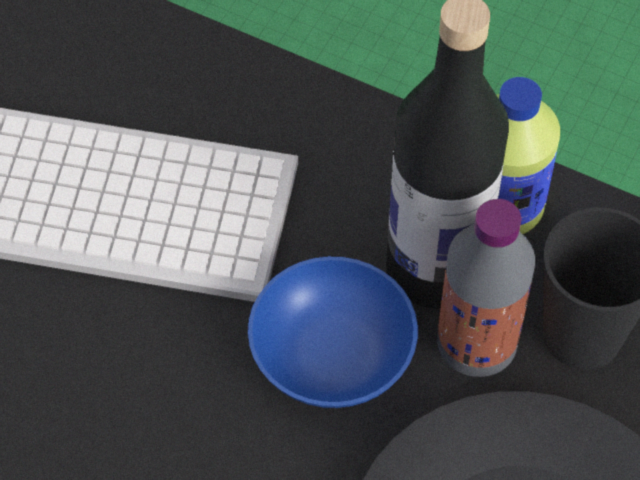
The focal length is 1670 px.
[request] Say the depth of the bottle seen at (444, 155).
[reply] 109 cm or so.
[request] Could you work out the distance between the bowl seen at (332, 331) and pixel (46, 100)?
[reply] About 32 cm apart.
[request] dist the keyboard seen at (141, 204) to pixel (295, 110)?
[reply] Straight line: 16 cm.
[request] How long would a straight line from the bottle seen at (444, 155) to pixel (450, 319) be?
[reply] My estimate is 14 cm.
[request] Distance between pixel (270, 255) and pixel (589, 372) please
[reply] Straight line: 25 cm.
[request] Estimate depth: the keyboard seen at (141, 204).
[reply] Roughly 129 cm.
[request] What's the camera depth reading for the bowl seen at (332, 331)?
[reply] It's 124 cm away.
